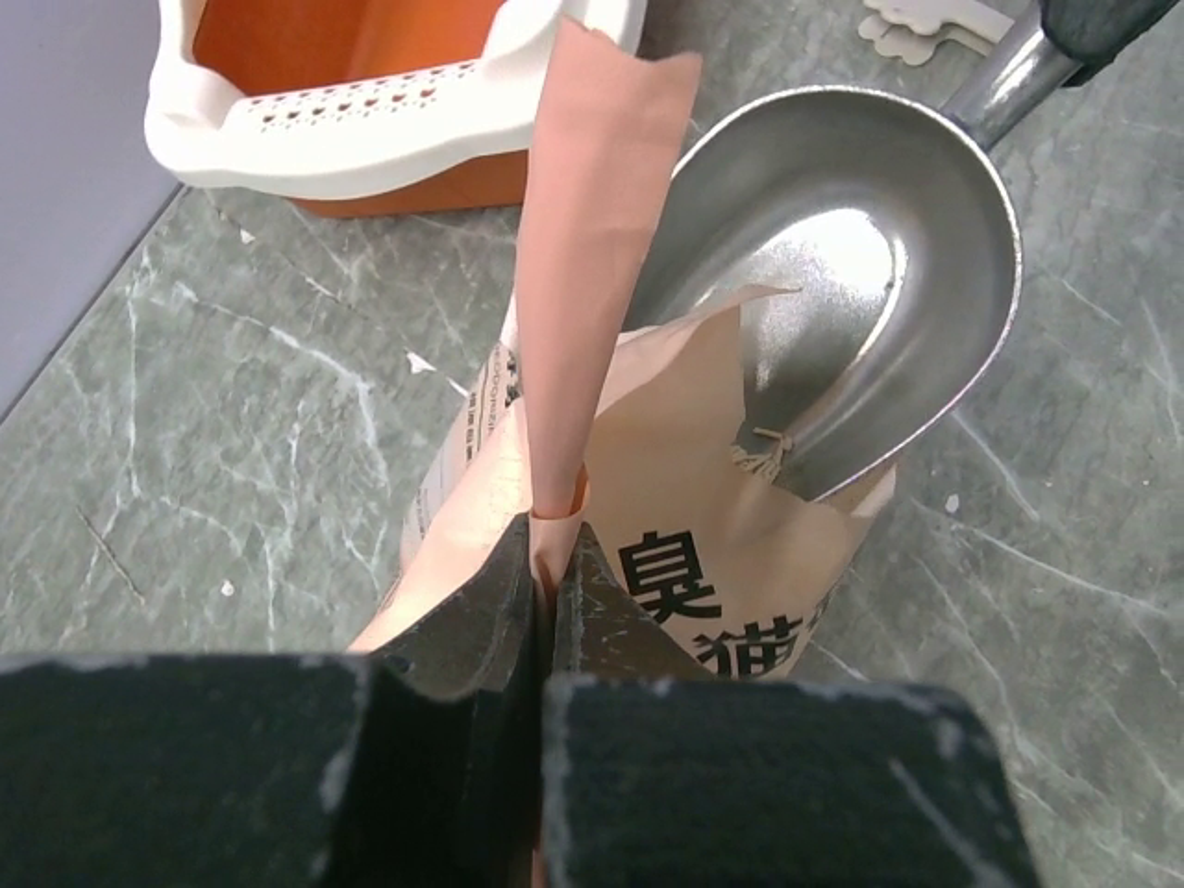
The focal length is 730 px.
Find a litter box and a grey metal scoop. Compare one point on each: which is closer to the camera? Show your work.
Litter box: at (339, 106), depth ≈ 35.8 cm
Grey metal scoop: at (861, 198), depth ≈ 17.2 cm
Comparison: 17.2 < 35.8
Answer: grey metal scoop
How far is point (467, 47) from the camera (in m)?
0.489
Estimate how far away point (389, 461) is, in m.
0.419
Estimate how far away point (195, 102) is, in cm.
37.5
